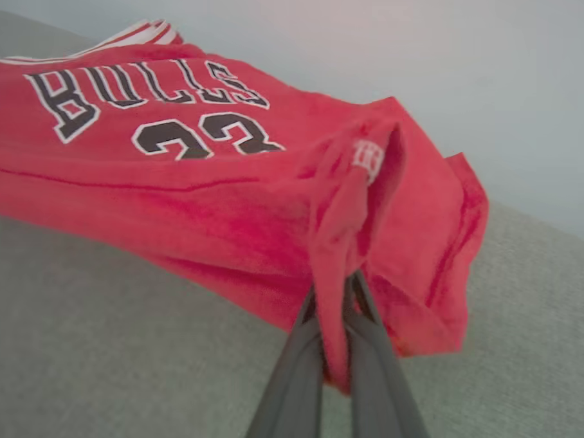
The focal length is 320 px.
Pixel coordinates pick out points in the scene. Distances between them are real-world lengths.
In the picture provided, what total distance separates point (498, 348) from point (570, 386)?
0.164ft

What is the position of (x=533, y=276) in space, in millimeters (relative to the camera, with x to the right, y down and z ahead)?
(180, 43, 218)

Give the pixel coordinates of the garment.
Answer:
[208,193]

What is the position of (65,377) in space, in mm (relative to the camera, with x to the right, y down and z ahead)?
(-122, 86, 185)

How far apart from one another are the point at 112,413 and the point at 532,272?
284 mm

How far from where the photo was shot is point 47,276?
215 mm

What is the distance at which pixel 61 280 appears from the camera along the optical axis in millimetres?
213

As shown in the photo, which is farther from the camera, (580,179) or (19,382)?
(580,179)

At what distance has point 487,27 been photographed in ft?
0.867

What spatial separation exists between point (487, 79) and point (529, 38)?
0.161ft

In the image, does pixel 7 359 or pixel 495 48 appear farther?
pixel 495 48

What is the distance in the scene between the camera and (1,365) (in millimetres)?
189

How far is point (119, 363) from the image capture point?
7.38 inches

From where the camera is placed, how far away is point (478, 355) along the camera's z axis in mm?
188

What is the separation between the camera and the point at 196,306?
0.665 ft

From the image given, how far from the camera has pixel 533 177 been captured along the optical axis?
352mm

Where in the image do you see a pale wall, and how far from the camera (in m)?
[497, 63], 0.279 m

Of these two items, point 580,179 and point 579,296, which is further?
point 580,179

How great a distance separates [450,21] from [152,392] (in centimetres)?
36.8
